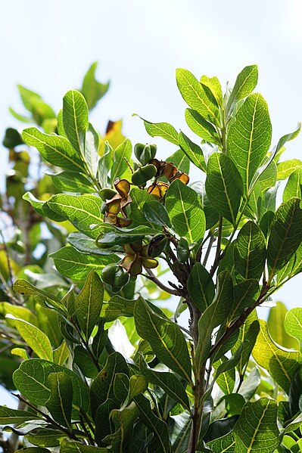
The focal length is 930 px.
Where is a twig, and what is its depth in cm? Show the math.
Pixel: (162, 284)
Edge pixels: (146, 271), (182, 295)
Size in the image = √((182 − 146)² + (295 − 271)²) = 43 px
True size ≈ 3.2 cm
Distance from the camera = focal length × true size ÷ size in the image = 930 × 3.2 ÷ 43 = 69.2 cm
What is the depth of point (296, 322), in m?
0.699
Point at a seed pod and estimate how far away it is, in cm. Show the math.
Pixel: (182, 250)
Edge pixels: (182, 237), (182, 263)
Size in the image = 263 − 237 = 26 px
True size ≈ 1.8 cm
Distance from the camera = focal length × true size ÷ size in the image = 930 × 1.8 ÷ 26 = 64.4 cm
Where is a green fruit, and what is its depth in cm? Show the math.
Pixel: (114, 276)
Edge pixels: (103, 268), (126, 283)
Size in the image = √((126 − 103)² + (283 − 268)²) = 27 px
True size ≈ 2.0 cm
Distance from the camera = focal length × true size ÷ size in the image = 930 × 2.0 ÷ 27 = 68.9 cm
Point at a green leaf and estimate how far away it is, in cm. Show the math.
Pixel: (250, 138)
Edge pixels: (244, 192), (256, 93)
Size in the image = √((256 − 244)² + (192 − 93)²) = 100 px
True size ≈ 6.9 cm
Distance from the camera = focal length × true size ÷ size in the image = 930 × 6.9 ÷ 100 = 64.2 cm
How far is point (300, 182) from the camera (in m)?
0.657
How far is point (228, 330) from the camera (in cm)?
64.0
